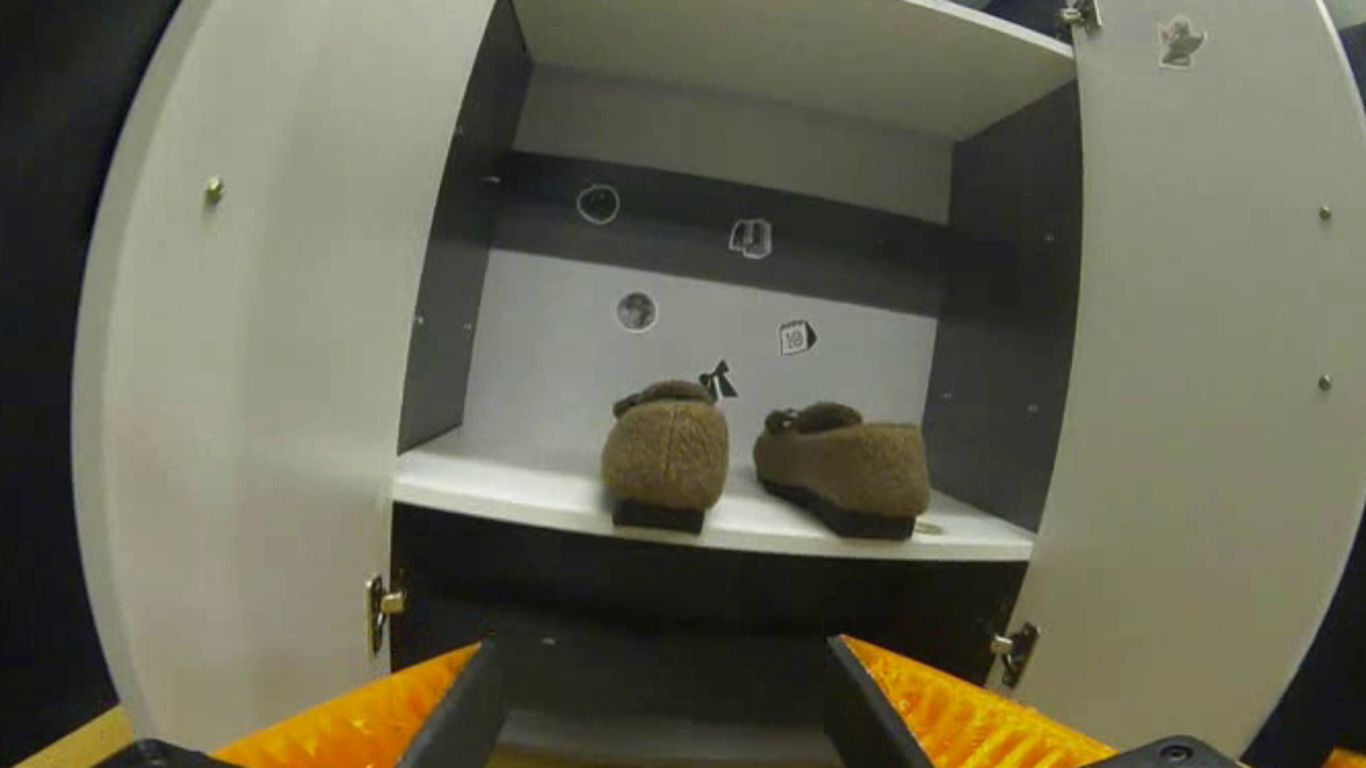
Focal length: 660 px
**In the real world, how wide is the fuzzy brown shoe seen at (668,440) in millimetres? Answer in JSON.**
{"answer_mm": 71}

**How far off is the fuzzy brown shoe seen at (668,440) from whoever took this picture in millimetres? Answer in JSON.**
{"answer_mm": 361}

